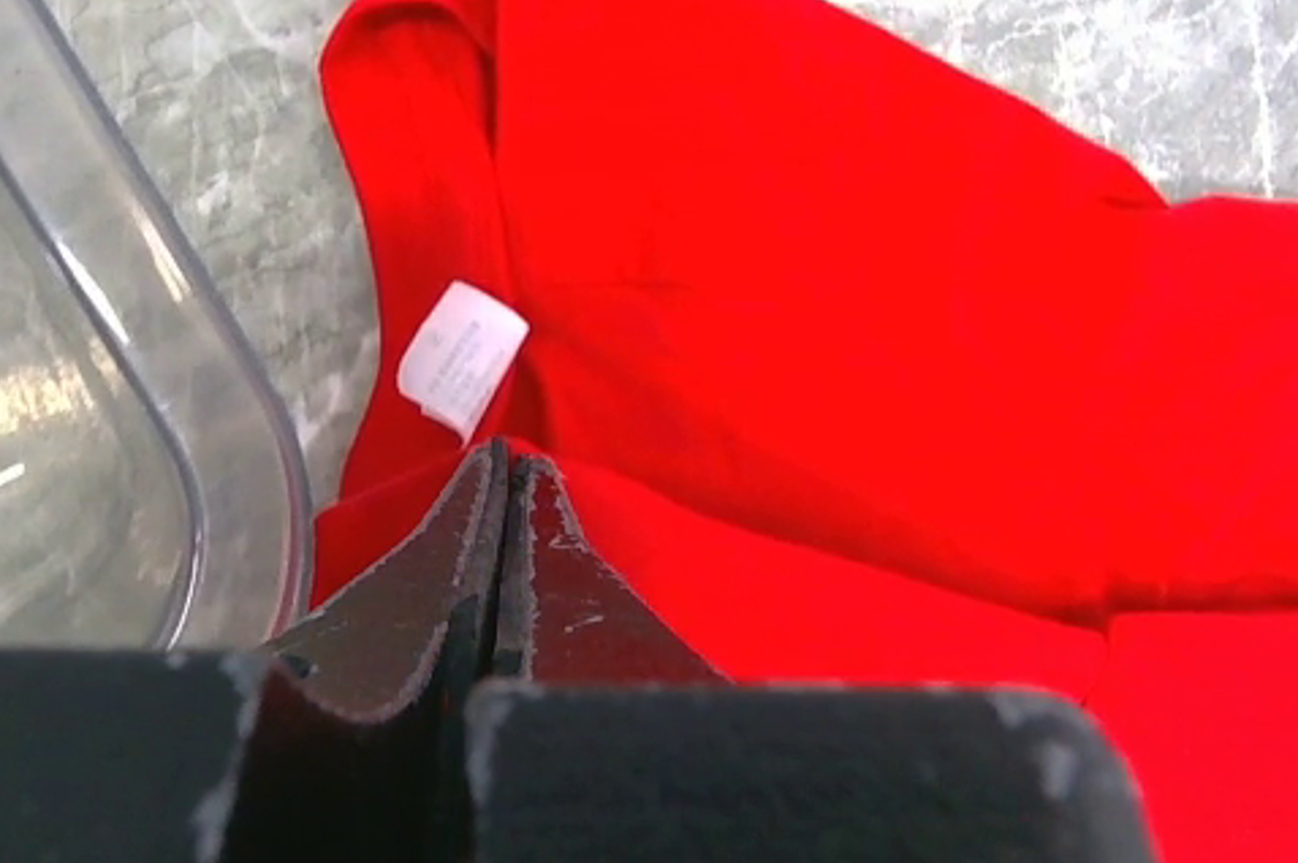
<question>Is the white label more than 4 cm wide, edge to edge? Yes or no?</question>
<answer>no</answer>
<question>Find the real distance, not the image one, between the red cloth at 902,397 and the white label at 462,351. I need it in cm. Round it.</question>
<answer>12 cm</answer>
